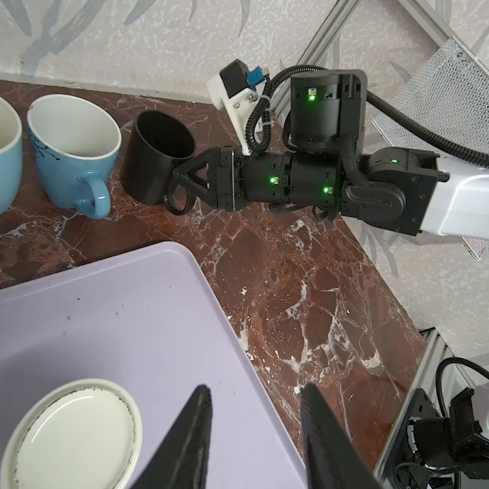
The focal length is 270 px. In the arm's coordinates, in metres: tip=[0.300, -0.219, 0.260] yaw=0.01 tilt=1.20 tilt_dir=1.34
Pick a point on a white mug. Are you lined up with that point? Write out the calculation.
White mug: at (74, 443)
Where the gripper would land, going straight down: (138, 443)
Error right in the image ≈ -0.041 m
Error up in the image ≈ -0.002 m
Image right, in the arm's axes = (cos(yaw), sin(yaw)) = (cos(0.01), sin(0.01)) = (1.000, 0.010)
Image up, in the arm's axes = (-sin(yaw), cos(yaw)) = (-0.010, 1.000)
Move = error right · image right + error up · image up = -0.041 · (1.000, 0.010) + (-0.002) · (-0.010, 1.000) = (-0.041, -0.002) m
Target = tip + move = (0.300, -0.219) + (-0.041, -0.002) = (0.259, -0.221) m
Length of the move = √((-0.041)² + (-0.002)²) = 0.041 m
Lined up (within 0.02 m)? 0.041 ≥ 0.02, so no
